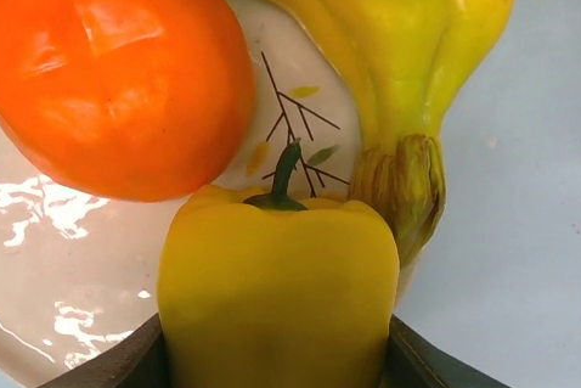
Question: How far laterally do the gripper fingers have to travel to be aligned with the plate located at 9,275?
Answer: 10.5 centimeters left

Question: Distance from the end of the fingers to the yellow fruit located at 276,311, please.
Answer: 3.9 centimeters

